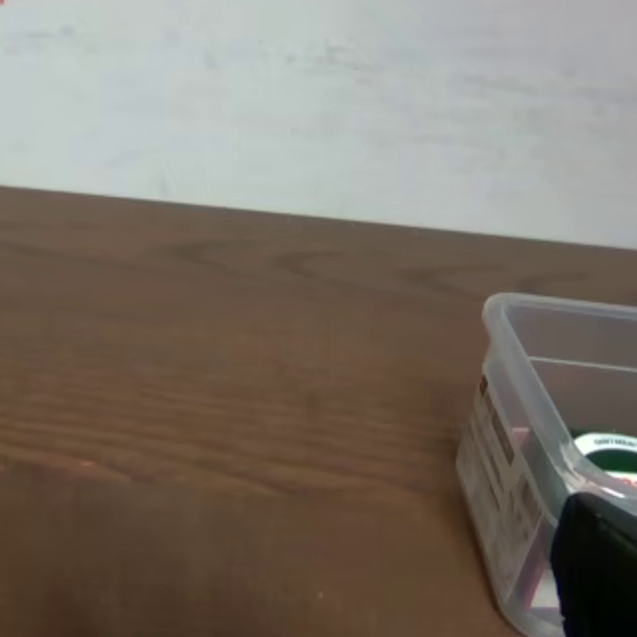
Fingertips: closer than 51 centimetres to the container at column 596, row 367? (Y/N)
Y.

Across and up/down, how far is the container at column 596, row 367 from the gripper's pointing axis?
Right by 18.5 centimetres / down by 10.2 centimetres.

